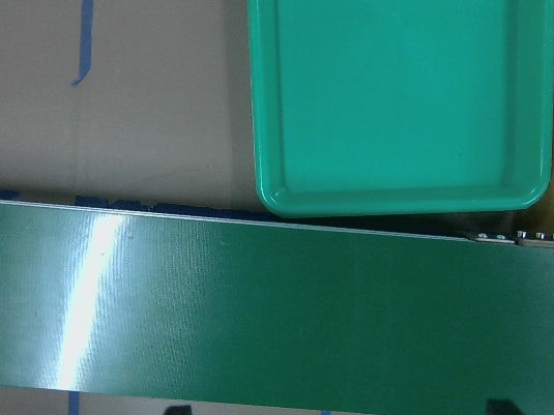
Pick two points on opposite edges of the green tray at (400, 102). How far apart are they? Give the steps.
True span ≈ 24.9 cm
Opposite edges: (253, 104), (551, 104)
Apparent span = 551 - 253 = 298 px
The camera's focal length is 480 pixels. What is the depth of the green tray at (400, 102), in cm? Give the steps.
Distance = focal length * true span / apparent span = 480 * 24.9 / 298 = 40.1 cm
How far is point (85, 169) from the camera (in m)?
0.437
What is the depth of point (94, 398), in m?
0.469
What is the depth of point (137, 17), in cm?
41.9
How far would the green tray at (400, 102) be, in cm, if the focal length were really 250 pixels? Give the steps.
Distance = focal length * true span / apparent span = 250 * 24.9 / 298 = 20.9 cm
